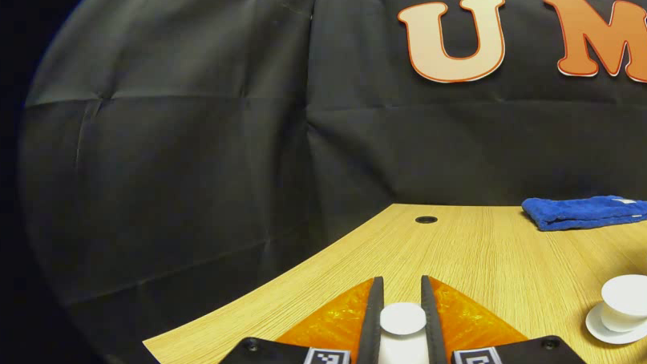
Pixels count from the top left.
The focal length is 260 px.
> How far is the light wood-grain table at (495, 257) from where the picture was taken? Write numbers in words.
thirty-five centimetres
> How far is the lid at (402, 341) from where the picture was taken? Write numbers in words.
nine centimetres
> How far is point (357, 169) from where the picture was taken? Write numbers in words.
eighty-one centimetres
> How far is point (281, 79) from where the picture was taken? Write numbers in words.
sixty-nine centimetres
